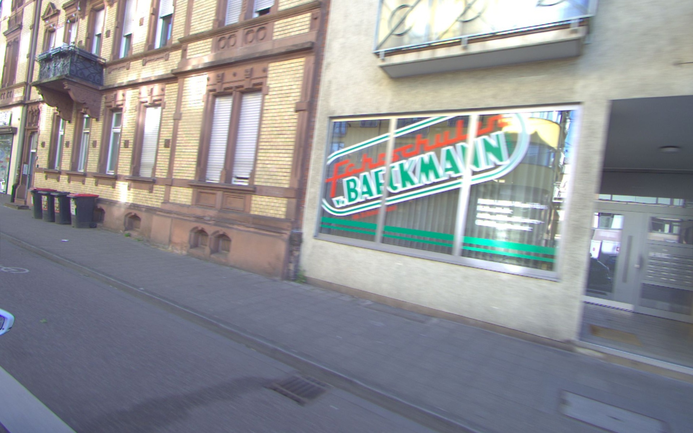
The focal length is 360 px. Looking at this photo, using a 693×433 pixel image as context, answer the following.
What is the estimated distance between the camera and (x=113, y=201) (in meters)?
11.3

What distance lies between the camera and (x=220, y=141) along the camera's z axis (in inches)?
346

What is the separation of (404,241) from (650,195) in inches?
226

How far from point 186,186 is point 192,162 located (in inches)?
24.5

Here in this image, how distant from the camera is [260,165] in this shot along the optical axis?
7.77 metres

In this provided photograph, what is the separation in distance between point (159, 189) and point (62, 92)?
7.00 m

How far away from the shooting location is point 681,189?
7.44 m

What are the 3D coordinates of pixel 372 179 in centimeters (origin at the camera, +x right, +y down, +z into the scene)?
(45, -82, 655)

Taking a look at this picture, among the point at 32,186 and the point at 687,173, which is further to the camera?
the point at 32,186

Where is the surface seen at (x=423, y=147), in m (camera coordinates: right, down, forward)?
(1.35, -1.37, 6.39)

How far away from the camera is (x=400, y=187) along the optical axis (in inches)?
244

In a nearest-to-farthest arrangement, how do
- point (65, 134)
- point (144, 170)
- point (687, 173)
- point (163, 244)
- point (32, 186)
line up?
point (687, 173) < point (163, 244) < point (144, 170) < point (65, 134) < point (32, 186)

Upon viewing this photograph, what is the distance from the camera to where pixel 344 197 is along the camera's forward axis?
281 inches

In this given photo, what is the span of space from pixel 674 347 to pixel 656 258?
3.47 metres

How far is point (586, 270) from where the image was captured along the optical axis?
4.61 m

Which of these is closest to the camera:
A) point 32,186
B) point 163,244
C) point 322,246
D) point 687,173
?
point 322,246

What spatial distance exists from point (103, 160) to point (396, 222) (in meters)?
11.0

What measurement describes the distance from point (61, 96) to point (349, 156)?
498 inches

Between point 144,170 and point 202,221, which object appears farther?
point 144,170

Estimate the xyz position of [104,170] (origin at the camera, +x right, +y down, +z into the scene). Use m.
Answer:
(-8.36, -1.85, 12.24)

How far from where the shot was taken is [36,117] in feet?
51.8

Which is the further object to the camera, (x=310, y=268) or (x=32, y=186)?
(x=32, y=186)

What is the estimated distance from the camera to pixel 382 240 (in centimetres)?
649
